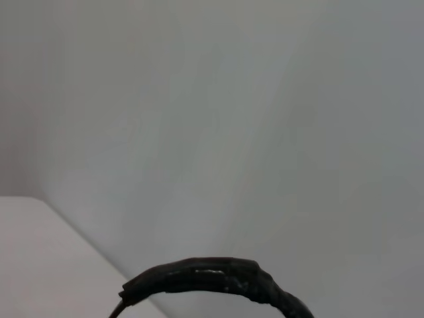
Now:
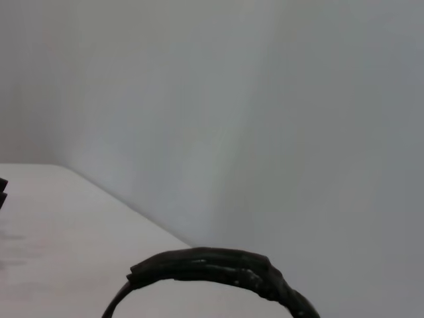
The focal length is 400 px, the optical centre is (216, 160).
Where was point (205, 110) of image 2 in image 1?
[199, 173]
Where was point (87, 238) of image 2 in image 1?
[53, 307]
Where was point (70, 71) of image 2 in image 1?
[58, 98]
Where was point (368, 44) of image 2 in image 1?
[389, 145]
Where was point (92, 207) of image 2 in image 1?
[63, 260]
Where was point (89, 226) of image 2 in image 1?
[57, 289]
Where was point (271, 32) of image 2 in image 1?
[282, 107]
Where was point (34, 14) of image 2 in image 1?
[26, 29]
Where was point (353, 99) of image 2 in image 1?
[366, 201]
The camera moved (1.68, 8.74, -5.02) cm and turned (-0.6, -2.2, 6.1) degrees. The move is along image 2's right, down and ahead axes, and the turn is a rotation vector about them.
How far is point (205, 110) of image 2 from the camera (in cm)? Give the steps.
Match in image 1: (199, 173)
Lens distortion: small
With the camera's turn undone = (199, 173) rotated by (0.6, 2.2, -6.1) degrees = (216, 170)
Disparity in y = 170 − 110 = 60 px
Pixels from centre = 170 − 160 = 10 px
Depth = (focal length × move down − pixels from centre × move ahead) / disparity = (400 × 8.74 − 10 × (-5.02)) / 60 = (3496 − (-50.2)) / 60 = 3546.2 / 60 = 59.1 cm
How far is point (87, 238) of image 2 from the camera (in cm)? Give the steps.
Match in image 1: (53, 307)
Lens distortion: small
With the camera's turn undone = (53, 307) rotated by (0.6, 2.2, -6.1) degrees = (87, 316)
Disparity in y = 316 − 238 = 78 px
Pixels from centre = 316 − 160 = 156 px
Depth = (focal length × move down − pixels from centre × move ahead) / disparity = (400 × 8.74 − 156 × (-5.02)) / 78 = (3496 − (-783.12)) / 78 = 4279.12 / 78 = 54.9 cm
